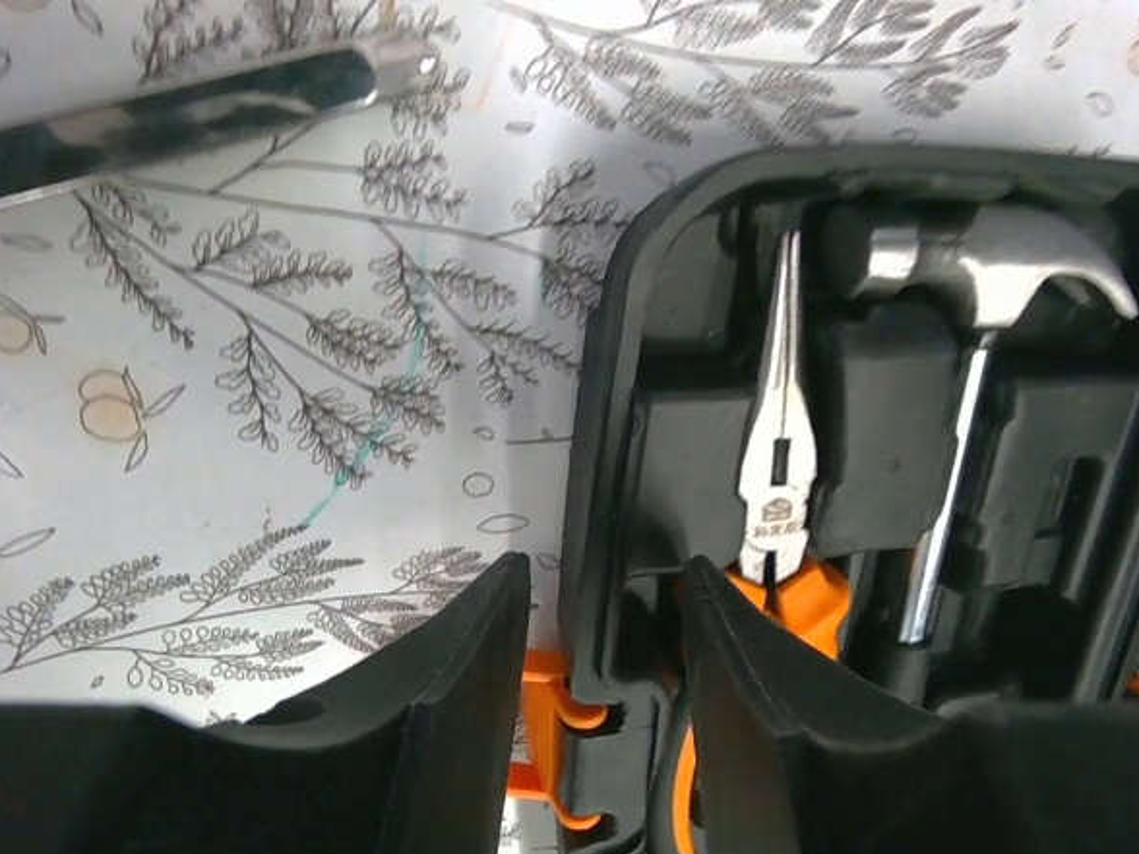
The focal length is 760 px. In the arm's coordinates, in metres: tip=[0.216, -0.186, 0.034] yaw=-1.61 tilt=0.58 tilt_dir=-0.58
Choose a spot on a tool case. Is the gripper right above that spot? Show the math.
Tool case: at (1091, 541)
Spot straight below the gripper: (601, 569)
Error right in the picture ≈ 0.134 m
Error up in the picture ≈ -0.015 m (as if seen from straight overhead; perspective puts the point's pixel above the landing spot)
Picture right, in the arm's axes = (cos(yaw), sin(yaw)) = (cos(-1.61), sin(-1.61)) = (-0.039, -0.999)
Picture up, in the arm's axes = (-sin(yaw), cos(yaw)) = (0.999, -0.039)
Move = error right × picture right + error up × picture up = 0.134 × (-0.039, -0.999) + (-0.015) × (0.999, -0.039) = (-0.020, -0.133) m
Target = tip + move = (0.216, -0.186) + (-0.020, -0.133) = (0.196, -0.319) m
Length of the move = √((-0.020)² + (-0.133)²) = 0.134 m
Lined up (within 0.02 m)? 0.134 ≥ 0.02, so no
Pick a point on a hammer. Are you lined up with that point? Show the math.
Hammer: at (988, 256)
Spot straight below the gripper: (601, 569)
Error right in the picture ≈ 0.084 m
Error up in the picture ≈ 0.057 m
Picture right, in the arm's axes = (cos(yaw), sin(yaw)) = (cos(-1.61), sin(-1.61)) = (-0.039, -0.999)
Picture up, in the arm's axes = (-sin(yaw), cos(yaw)) = (0.999, -0.039)
Move = error right × picture right + error up × picture up = 0.084 × (-0.039, -0.999) + 0.057 × (0.999, -0.039) = (0.054, -0.086) m
Target = tip + move = (0.216, -0.186) + (0.054, -0.086) = (0.270, -0.272) m
Length of the move = √(0.054² + (-0.086)²) = 0.102 m
Lined up (within 0.02 m)? 0.102 ≥ 0.02, so no
